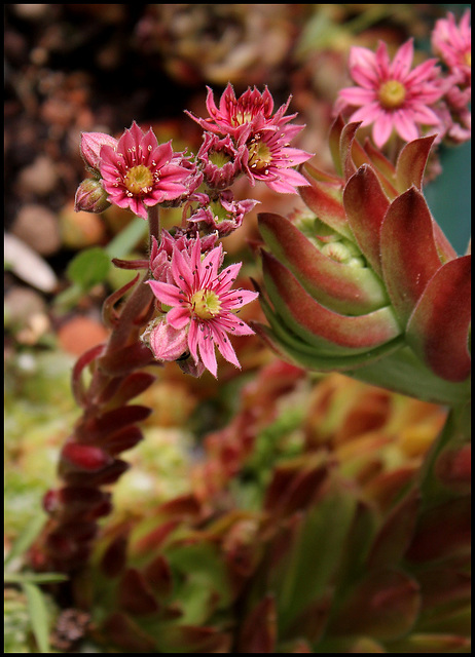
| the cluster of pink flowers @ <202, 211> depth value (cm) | 16.7 |
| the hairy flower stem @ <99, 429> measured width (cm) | 1.3 |
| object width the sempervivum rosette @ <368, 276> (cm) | 5.7 |
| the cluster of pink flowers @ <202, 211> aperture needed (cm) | 4.8 |
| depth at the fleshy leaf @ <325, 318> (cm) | 19.2 |
